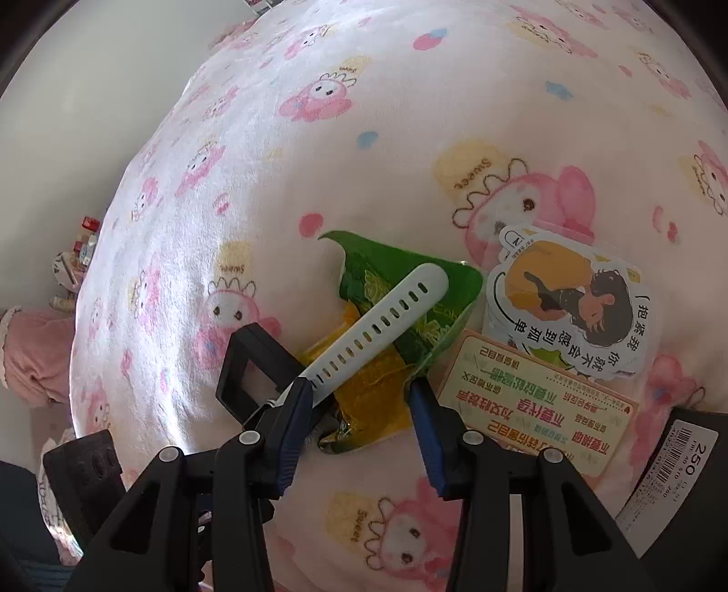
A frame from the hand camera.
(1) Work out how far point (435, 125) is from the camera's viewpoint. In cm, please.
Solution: Roughly 14.7 cm
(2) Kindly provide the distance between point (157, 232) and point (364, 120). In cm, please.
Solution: Roughly 26.7 cm
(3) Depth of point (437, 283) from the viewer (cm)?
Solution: Roughly 10.1 cm
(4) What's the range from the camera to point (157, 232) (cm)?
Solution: Roughly 26.2 cm
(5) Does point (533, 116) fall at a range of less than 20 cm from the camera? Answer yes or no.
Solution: Yes
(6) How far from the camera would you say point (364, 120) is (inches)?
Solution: Roughly 6.8 in
